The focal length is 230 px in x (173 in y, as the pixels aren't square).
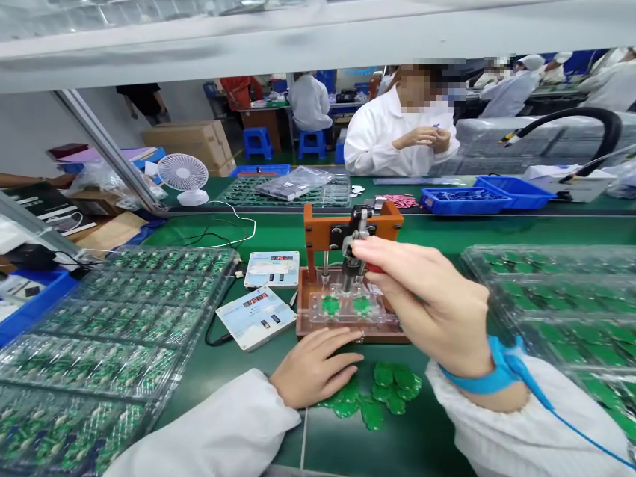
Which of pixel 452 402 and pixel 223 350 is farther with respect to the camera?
pixel 223 350

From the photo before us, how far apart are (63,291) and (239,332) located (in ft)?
1.48

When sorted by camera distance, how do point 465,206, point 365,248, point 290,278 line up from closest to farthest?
point 365,248
point 290,278
point 465,206

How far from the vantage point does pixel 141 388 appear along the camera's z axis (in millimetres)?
327

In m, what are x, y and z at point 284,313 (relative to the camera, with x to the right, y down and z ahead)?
(-0.063, 0.186, 0.423)

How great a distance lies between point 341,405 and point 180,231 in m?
0.94

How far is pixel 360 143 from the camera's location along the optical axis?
0.99m

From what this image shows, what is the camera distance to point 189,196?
835 mm

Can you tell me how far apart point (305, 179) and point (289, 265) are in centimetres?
60.9

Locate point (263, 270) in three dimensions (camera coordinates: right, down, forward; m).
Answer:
(-0.124, 0.096, 0.515)

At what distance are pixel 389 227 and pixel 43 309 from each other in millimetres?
720

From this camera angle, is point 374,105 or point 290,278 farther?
point 374,105

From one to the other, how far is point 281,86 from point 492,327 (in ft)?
14.16

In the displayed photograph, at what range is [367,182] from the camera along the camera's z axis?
3.364 feet

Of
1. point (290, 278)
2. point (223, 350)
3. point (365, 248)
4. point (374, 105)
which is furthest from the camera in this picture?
point (374, 105)

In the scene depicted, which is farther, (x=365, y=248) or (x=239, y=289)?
(x=239, y=289)

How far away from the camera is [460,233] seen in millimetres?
978

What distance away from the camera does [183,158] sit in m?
0.74

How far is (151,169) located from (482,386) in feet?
4.15

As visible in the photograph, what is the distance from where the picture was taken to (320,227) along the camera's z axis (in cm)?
30.3

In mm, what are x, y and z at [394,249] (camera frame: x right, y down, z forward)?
(54, 10, 171)

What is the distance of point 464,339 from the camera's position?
6.38 inches

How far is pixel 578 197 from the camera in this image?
831 millimetres
